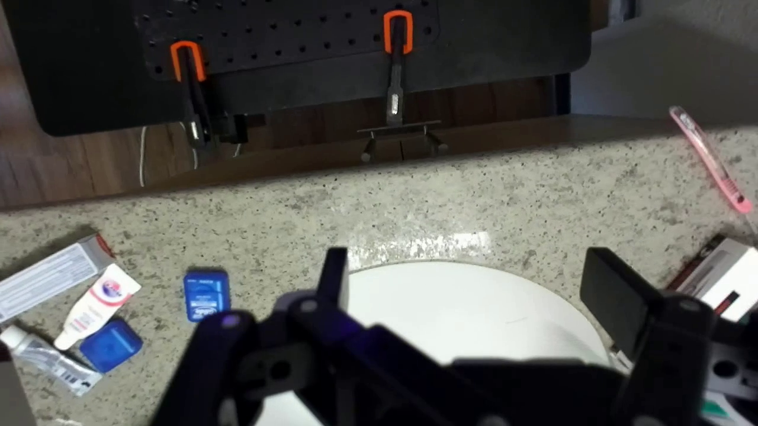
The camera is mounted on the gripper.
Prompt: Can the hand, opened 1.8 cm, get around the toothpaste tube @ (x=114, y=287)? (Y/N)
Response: N

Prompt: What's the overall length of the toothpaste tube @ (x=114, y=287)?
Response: From one end to the other, the toothpaste tube @ (x=114, y=287) is roughly 10.8 cm.

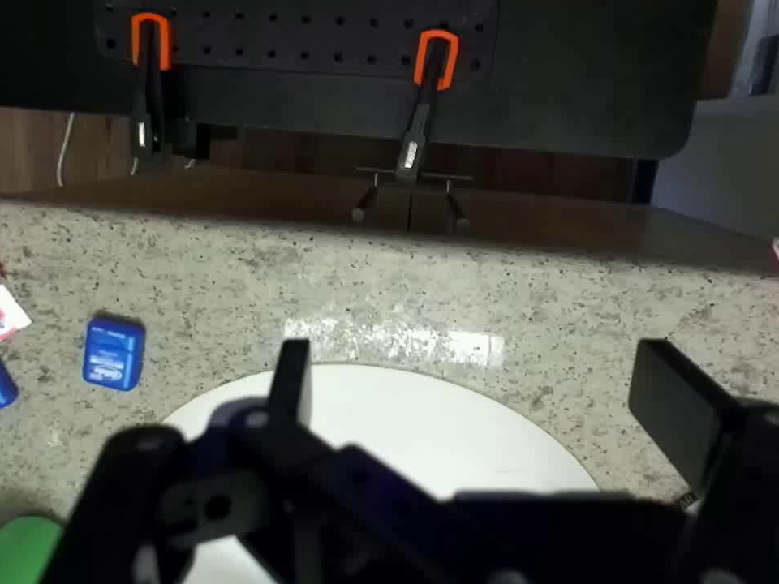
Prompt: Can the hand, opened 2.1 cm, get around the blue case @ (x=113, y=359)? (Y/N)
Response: N

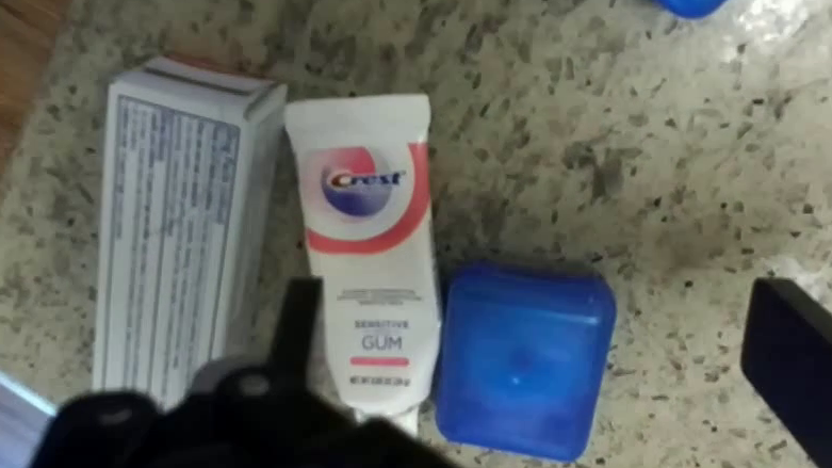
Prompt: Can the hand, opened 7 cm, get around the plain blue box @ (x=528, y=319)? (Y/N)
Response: Y

